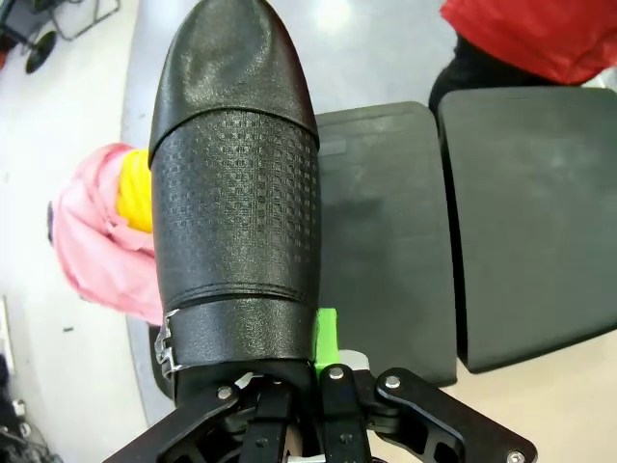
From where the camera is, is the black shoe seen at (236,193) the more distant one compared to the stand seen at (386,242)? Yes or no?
No
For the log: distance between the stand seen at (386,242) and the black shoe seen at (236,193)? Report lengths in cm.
18.9cm
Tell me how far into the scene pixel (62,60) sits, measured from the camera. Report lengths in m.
1.695m
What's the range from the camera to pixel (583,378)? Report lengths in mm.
317mm
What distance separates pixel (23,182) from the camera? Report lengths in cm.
163.4cm
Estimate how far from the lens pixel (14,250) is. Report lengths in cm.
159.7cm
